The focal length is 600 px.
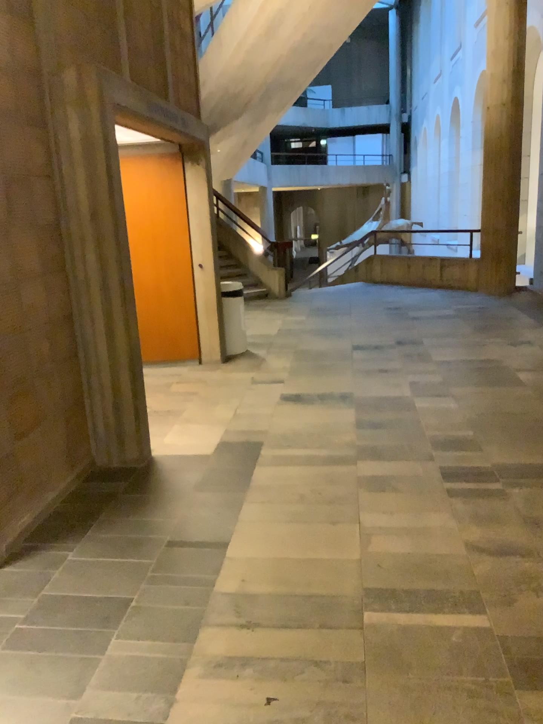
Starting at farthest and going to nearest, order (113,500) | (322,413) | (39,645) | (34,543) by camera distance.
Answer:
(322,413)
(113,500)
(34,543)
(39,645)

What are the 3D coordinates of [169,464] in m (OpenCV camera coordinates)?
(-0.61, 0.67, 3.67)

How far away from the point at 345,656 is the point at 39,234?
2425 mm

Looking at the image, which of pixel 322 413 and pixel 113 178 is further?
pixel 322 413

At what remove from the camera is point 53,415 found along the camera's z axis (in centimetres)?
326

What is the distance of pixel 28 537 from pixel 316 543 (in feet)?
4.49

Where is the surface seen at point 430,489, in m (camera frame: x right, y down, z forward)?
(0.84, 0.71, 3.17)

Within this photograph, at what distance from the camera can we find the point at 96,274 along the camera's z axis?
341 cm

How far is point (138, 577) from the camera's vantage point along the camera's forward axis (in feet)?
8.34

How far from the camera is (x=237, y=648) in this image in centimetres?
211

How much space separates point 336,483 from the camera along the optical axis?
3.31m

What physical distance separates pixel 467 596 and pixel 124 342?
2265 millimetres

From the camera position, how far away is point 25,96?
3.03m

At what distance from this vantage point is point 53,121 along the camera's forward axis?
329 cm

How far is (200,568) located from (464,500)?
4.43 feet

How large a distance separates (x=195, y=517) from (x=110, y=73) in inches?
99.4

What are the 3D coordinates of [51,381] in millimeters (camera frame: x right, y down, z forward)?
(-1174, 149, 3238)

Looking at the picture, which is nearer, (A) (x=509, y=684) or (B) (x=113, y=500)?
(A) (x=509, y=684)

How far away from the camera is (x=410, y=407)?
445 cm

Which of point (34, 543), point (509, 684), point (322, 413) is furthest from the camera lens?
point (322, 413)

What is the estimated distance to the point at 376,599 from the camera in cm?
232

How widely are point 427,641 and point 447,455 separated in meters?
1.63

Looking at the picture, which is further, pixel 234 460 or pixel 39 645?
pixel 234 460
